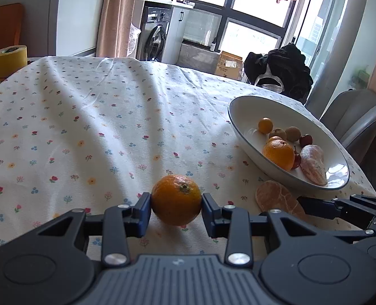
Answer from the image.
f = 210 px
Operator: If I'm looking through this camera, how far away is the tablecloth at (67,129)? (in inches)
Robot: 8.4
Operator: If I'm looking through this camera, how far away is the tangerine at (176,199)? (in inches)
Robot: 5.1
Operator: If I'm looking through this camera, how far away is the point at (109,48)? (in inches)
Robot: 40.6
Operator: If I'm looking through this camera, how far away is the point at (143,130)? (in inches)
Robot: 9.9
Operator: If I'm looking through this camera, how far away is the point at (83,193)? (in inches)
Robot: 6.4
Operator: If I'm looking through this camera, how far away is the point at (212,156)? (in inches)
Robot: 9.6
